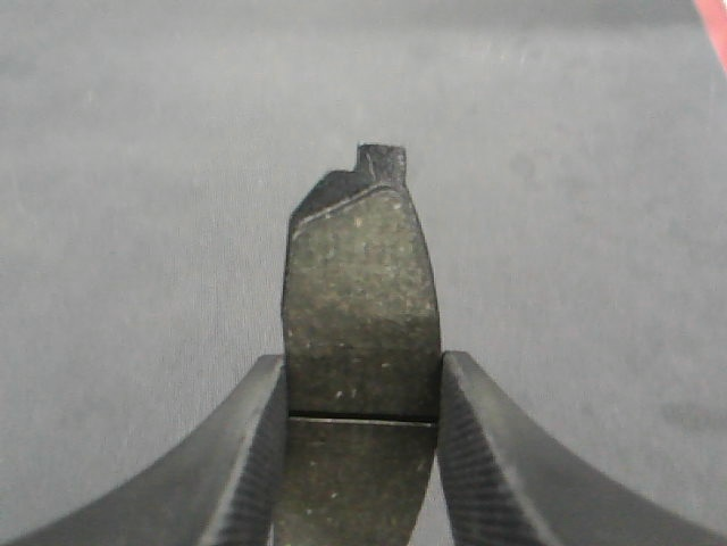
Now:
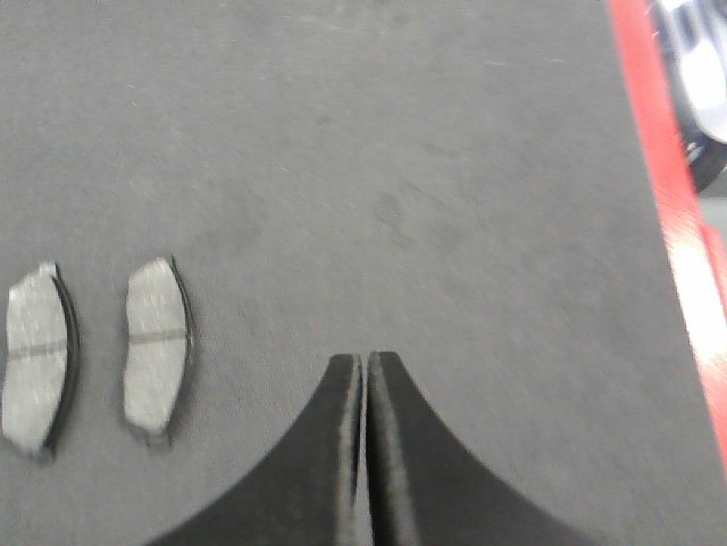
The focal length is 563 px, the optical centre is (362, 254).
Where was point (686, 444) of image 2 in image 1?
out of view
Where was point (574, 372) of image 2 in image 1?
[694, 286]
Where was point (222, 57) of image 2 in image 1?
[397, 71]
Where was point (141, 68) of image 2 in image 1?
[338, 76]
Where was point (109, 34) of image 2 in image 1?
[318, 57]
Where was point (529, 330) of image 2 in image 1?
[650, 253]
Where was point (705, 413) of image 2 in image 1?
out of view
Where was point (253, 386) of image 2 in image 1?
hidden
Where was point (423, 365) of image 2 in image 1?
[551, 268]
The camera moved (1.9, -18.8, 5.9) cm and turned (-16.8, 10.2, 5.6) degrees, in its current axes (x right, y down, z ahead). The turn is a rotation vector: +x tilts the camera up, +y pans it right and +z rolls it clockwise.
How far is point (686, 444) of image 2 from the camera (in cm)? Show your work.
Same point in image 1: out of view, so can't triangulate
Depth by eye ≈ 33.6 cm
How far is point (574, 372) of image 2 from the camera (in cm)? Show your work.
Same point in image 1: (694, 286)
Lens distortion: small
Without the rotation = (694, 286) rotated by (16.8, -10.2, -5.6) degrees = (572, 96)
Shift in y = 96 - 372 = -276 px
Pixels from centre = 96 - 254 = -158 px
Depth = (focal length * move down - pixels from centre * move ahead) / shift = (563 * (-18.8) - (-158) * 5.9) / (-276) = (-10584.4 - (-932.2)) / (-276) = -9652.2 / (-276) = 35.0 cm
